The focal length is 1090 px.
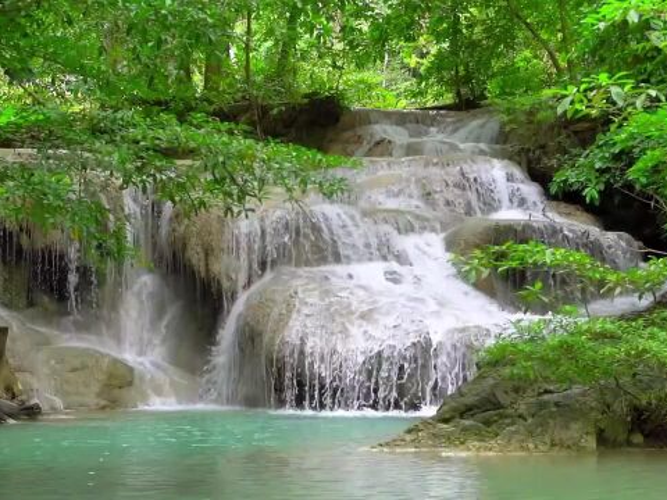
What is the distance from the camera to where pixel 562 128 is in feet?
75.4

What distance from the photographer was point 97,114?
23.9 feet

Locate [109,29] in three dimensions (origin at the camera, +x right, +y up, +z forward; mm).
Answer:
(-1466, 1439, 7075)

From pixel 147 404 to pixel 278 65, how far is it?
36.9 feet

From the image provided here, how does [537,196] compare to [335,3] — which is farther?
[537,196]

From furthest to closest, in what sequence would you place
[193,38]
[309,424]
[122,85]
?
[309,424]
[122,85]
[193,38]

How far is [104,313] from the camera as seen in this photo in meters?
18.8

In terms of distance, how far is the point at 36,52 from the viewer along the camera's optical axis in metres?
7.16

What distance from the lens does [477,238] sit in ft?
59.3

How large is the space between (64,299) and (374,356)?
638 centimetres

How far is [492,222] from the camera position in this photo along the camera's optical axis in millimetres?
18234

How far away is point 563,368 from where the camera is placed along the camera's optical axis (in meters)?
8.42

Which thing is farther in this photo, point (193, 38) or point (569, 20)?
point (569, 20)

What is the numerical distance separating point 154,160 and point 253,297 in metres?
9.94

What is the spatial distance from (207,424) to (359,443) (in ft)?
10.3

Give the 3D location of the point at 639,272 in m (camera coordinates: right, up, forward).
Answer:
(2.44, -0.18, 8.71)

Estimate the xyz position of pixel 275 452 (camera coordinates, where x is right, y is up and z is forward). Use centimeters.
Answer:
(-48, -167, 898)

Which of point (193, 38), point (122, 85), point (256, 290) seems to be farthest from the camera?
point (256, 290)

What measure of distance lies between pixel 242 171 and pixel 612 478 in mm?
3215

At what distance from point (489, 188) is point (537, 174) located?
1913mm

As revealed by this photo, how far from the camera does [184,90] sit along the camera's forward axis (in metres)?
7.64

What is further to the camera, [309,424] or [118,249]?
[309,424]

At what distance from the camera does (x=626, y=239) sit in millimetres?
18770
